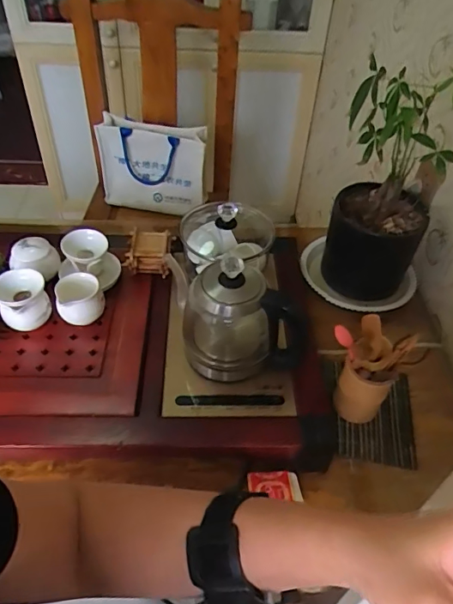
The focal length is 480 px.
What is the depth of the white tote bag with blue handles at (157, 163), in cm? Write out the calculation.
Edge pixels: (94, 133), (207, 133)
Physical size ~ 34.8 cm
Size in the image = 207 - 94 = 113 px
Depth = focal length * physical size / size in the image = 480 * 34.8 / 113 = 147.8 cm
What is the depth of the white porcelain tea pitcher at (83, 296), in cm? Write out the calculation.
Edge pixels: (79, 272), (79, 326)
Physical size ~ 8.9 cm
Size in the image = 326 - 272 = 54 px
Depth = focal length * physical size / size in the image = 480 * 8.9 / 54 = 79.1 cm
